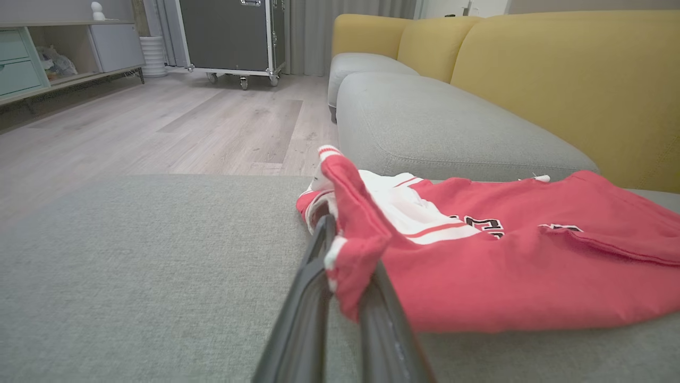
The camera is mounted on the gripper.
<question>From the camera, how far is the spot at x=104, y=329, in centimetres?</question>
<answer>~14.9 centimetres</answer>
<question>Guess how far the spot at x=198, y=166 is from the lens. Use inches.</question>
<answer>~43.2 inches</answer>
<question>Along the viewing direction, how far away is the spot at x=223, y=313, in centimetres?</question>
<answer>~16.3 centimetres</answer>
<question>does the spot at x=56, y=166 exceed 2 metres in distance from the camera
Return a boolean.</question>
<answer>false</answer>
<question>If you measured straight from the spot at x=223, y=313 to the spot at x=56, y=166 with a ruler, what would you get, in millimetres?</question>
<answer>~1394 millimetres</answer>
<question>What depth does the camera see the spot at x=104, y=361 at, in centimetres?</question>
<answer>~13.4 centimetres</answer>
